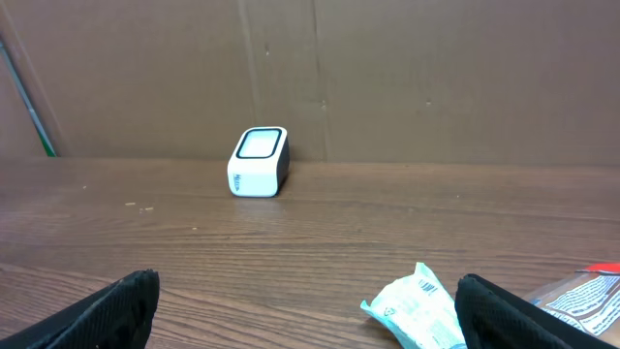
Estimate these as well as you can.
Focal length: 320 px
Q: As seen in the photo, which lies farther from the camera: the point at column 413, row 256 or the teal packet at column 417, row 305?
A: From the camera's viewpoint, the farther of the point at column 413, row 256 and the teal packet at column 417, row 305 is the point at column 413, row 256.
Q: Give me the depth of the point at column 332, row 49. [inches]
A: In this image, the depth of the point at column 332, row 49 is roughly 22.9 in.
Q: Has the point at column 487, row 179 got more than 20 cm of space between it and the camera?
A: Yep
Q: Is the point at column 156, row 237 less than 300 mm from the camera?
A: Nope
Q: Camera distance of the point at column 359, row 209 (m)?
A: Measured from the camera, the point at column 359, row 209 is 0.480 m away.
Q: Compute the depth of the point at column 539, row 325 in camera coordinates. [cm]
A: The point at column 539, row 325 lies at roughly 6.3 cm from the camera.
